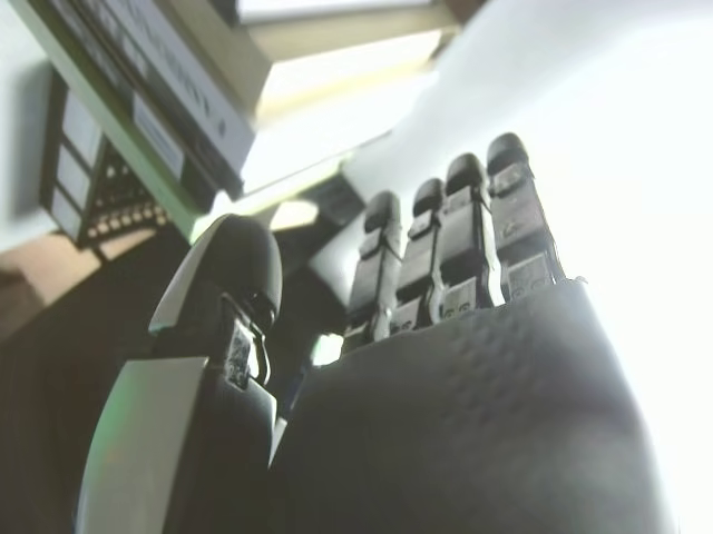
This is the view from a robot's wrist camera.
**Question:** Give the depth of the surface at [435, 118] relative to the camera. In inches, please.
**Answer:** It's about 16.4 inches away.

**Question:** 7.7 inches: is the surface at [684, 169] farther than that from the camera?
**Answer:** Yes

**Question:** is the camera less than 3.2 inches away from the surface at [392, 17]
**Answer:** No

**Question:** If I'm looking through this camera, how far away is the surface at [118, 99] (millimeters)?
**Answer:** It's 232 millimeters away.

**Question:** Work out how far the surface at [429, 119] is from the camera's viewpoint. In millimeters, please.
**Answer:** Close to 421 millimeters.

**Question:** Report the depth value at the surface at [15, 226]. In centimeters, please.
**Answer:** Depth: 49.0 centimeters.

